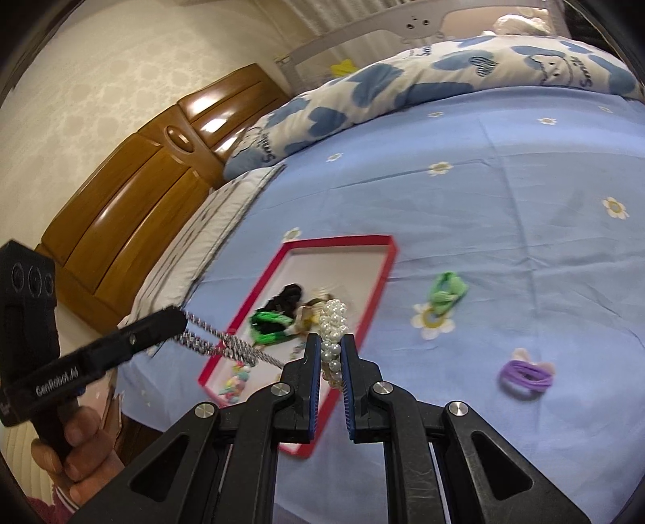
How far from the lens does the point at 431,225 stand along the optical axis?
0.32 metres

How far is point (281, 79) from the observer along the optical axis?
4.335 ft

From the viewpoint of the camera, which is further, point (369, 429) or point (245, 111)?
point (245, 111)

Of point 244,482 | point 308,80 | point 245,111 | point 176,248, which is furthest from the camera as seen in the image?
point 308,80

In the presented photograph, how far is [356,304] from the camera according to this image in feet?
1.00

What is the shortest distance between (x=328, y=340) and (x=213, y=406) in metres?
0.07

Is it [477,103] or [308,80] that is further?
[308,80]

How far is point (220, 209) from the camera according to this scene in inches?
27.74

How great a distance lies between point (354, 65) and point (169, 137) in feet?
3.78

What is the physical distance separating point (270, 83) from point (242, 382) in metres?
1.78

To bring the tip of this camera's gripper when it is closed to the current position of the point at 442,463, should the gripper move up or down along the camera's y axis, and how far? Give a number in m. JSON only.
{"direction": "down", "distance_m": 0.021}

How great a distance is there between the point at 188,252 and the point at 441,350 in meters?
0.66

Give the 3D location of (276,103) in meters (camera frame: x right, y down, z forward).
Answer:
(-0.341, -1.141, 1.323)

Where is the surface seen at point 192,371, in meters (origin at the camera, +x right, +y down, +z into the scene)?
(-0.242, 0.169, 0.374)

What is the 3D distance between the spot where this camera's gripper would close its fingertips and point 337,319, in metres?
0.01

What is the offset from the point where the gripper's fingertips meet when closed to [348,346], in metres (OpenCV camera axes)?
(0.008, -0.005, -0.020)

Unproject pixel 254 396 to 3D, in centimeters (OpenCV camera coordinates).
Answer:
(-2.5, 4.0, 7.4)

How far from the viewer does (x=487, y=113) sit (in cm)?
42.5

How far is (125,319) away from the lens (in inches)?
27.18

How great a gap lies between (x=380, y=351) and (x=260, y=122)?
110.8 cm

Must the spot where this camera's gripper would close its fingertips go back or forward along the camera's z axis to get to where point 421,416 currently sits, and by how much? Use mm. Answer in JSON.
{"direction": "back", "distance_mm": 63}

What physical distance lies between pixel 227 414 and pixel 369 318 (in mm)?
220

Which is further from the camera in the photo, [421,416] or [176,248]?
[176,248]

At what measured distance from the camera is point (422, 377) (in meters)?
0.21

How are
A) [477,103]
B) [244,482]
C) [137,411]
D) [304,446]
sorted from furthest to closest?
[477,103], [137,411], [304,446], [244,482]

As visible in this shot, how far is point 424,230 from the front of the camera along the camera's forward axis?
32.5 centimetres

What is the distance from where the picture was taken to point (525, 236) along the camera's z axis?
0.23m
